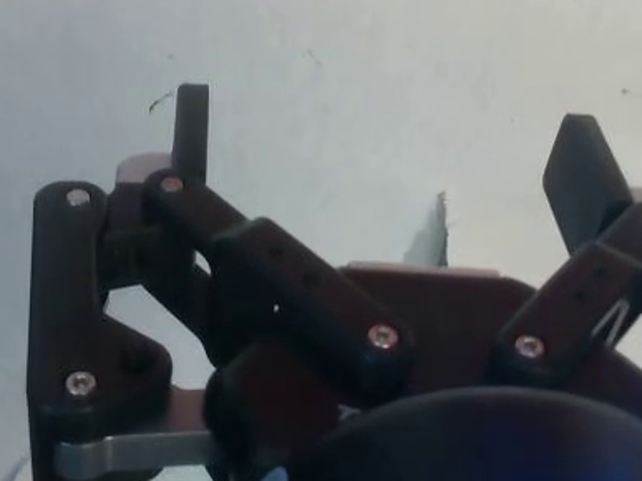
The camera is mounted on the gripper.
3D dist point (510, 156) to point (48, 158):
0.23 m
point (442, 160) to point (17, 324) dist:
0.26 m
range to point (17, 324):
0.58 m
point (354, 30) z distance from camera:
0.47 m
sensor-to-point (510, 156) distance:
0.52 m
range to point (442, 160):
0.52 m
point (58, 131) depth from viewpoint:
0.50 m
